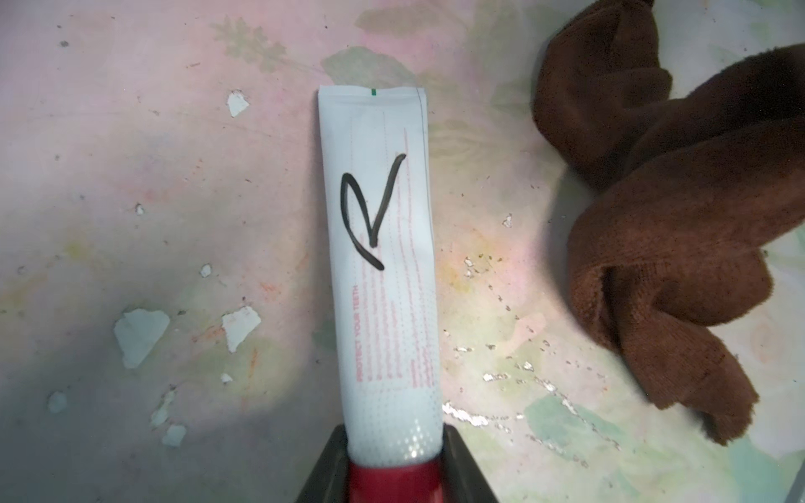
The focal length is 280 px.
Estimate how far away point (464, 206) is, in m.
0.14
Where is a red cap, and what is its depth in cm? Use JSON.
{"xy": [406, 484], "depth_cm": 7.8}
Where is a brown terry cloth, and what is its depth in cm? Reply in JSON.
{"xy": [697, 161], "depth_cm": 10.3}
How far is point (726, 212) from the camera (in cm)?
9.5
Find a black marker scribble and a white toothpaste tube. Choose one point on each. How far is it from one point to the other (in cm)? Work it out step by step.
Black marker scribble: pixel (348, 180), depth ≈ 11.6 cm
White toothpaste tube: pixel (373, 123), depth ≈ 12.8 cm
Gap across the image ≈ 2.9 cm
Depth gap = 12.8 - 11.6 = 1.2 cm
Distance = √(gap across the image² + depth gap²) = √(2.9² + 1.2²) = 3.1 cm
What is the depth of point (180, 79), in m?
0.13
